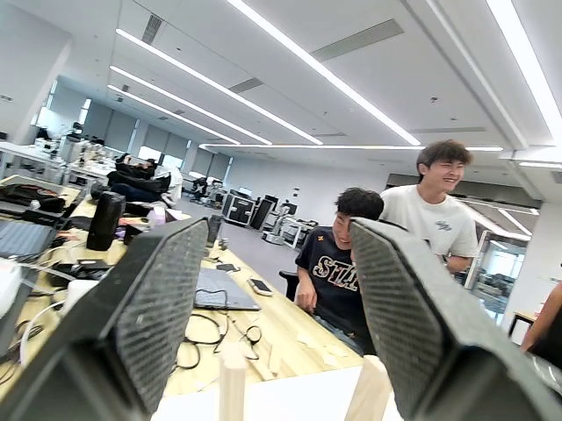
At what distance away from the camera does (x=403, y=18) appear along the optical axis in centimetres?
193.7

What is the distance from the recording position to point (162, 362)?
67mm

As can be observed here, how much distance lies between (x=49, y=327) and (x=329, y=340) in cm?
73.1

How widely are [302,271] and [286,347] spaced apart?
2.124ft

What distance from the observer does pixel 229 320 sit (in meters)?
0.790

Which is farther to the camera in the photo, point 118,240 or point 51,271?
point 118,240

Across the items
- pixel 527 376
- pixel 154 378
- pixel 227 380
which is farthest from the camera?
pixel 227 380

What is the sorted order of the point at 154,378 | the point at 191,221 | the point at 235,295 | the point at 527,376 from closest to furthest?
the point at 527,376 → the point at 154,378 → the point at 191,221 → the point at 235,295

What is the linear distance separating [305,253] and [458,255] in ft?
2.384

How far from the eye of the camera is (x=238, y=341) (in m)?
0.699

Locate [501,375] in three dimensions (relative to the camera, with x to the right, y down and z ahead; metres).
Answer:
(0.037, 0.027, 0.045)

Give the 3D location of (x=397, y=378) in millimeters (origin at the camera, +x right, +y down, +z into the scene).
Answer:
(30, 41, 68)

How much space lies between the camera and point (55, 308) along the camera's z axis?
22.78 inches

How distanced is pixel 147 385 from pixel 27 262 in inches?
36.96

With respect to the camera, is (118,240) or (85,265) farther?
(118,240)

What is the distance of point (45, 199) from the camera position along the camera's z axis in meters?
1.199

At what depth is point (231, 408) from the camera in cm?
22.9

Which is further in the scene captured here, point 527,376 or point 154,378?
point 154,378

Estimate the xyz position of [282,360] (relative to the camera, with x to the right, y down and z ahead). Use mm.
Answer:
(6, 362, 675)

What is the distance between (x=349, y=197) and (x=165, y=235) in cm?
110.1

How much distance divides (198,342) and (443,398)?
2.228ft

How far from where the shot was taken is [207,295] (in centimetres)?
89.2

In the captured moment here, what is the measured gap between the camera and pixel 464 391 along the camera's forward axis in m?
0.050
